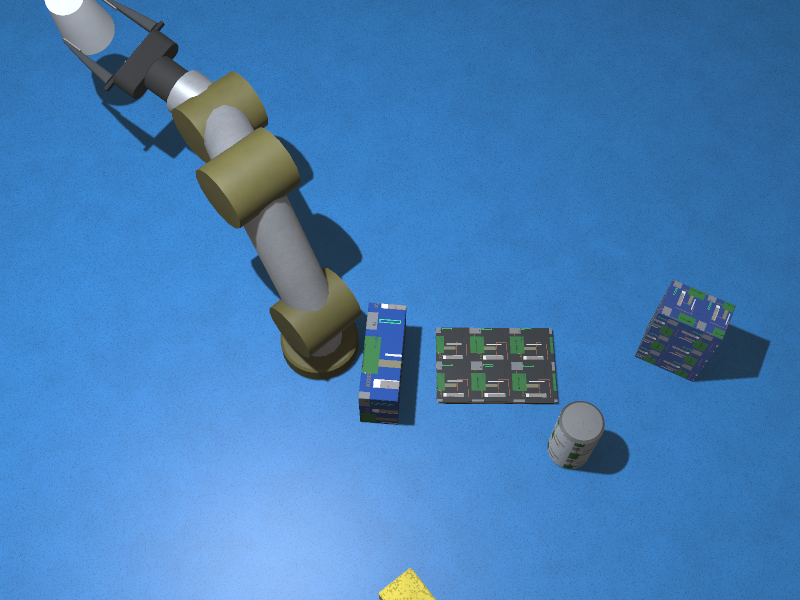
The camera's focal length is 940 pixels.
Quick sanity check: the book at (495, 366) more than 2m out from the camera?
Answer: No
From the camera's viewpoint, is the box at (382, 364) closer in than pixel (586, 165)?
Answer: Yes
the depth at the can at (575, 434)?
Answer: 1.34m
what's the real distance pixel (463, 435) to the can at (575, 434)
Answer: 0.20m
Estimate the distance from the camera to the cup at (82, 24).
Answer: 1.39m
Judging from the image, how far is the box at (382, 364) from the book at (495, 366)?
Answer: 0.21m
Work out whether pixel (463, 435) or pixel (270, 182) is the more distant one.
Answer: Pixel (463, 435)
